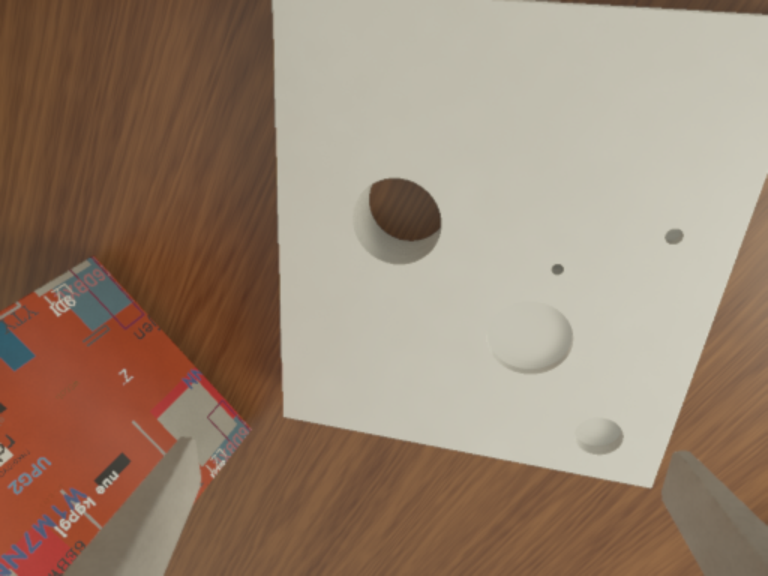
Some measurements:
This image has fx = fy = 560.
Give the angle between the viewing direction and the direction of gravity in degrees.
28
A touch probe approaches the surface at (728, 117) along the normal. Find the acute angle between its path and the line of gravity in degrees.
0
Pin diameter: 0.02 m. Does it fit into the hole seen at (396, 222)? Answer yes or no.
Yes
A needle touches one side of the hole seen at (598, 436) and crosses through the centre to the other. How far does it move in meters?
0.02
